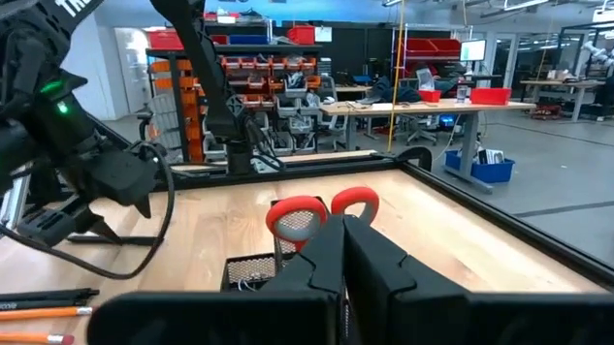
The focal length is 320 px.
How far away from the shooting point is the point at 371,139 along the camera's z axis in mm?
3985

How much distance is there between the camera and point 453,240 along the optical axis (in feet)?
1.426

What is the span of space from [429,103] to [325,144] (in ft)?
4.136

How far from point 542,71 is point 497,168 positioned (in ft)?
10.302

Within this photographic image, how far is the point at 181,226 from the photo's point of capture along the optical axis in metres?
0.491

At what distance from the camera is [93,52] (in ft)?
13.343

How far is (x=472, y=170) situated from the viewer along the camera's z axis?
2.952m

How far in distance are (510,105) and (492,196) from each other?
78.9 cm

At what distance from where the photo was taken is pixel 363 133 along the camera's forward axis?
4265 millimetres

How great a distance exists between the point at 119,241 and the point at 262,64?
1899mm

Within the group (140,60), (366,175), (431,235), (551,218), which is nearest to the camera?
(431,235)

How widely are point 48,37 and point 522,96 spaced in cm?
612.9

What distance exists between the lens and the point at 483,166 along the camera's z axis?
114.35 inches

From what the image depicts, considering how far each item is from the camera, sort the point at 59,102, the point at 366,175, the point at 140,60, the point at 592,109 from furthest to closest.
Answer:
the point at 592,109
the point at 140,60
the point at 366,175
the point at 59,102

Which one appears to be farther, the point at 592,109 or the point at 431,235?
the point at 592,109

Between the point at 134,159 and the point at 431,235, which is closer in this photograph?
the point at 134,159

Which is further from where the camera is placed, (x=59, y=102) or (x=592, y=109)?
(x=592, y=109)

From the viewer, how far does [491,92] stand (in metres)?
2.642

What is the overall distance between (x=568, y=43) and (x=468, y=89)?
330.8cm

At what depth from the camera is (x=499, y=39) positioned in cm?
476.3

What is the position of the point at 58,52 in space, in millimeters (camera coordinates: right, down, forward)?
(-254, -123, 319)

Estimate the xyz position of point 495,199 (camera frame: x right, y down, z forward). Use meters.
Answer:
(1.592, 0.225, 2.616)

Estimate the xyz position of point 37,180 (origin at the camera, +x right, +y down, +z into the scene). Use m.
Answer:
(-0.485, 0.015, 0.561)
